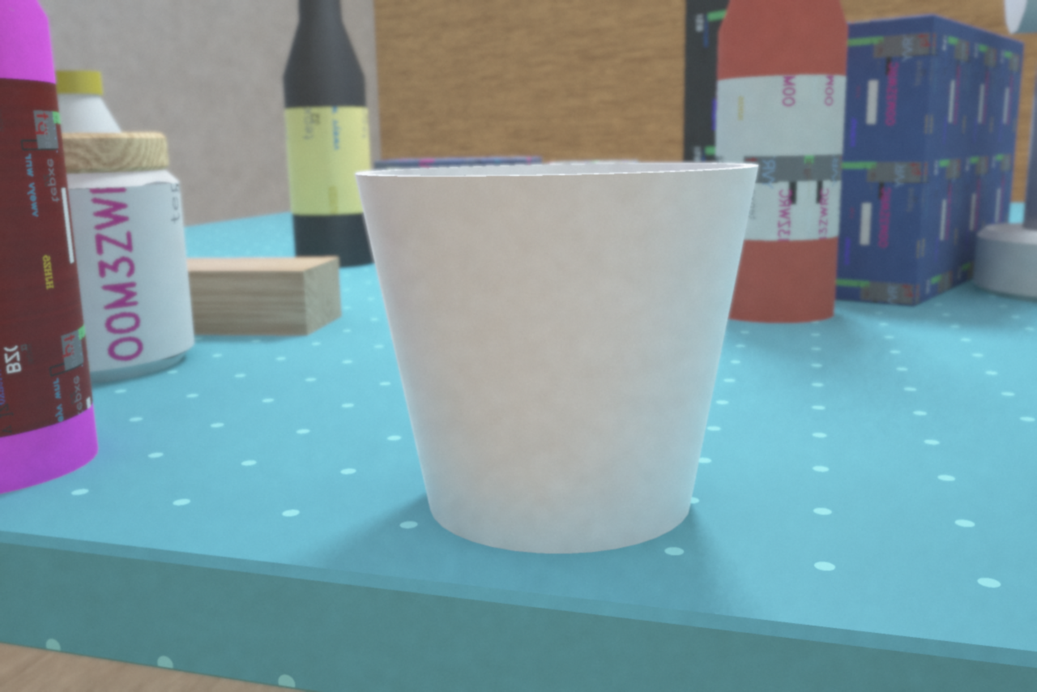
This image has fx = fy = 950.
Which would the camera see as farther away: the point at [27, 40] or the cup located at [558, 339]? the point at [27, 40]
Compare the depth of the point at [605, 548] and the box located at [923, 154]; which is closer to the camera? the point at [605, 548]
Under 40cm from the camera, the point at [293, 172]? Reply YES or NO. NO
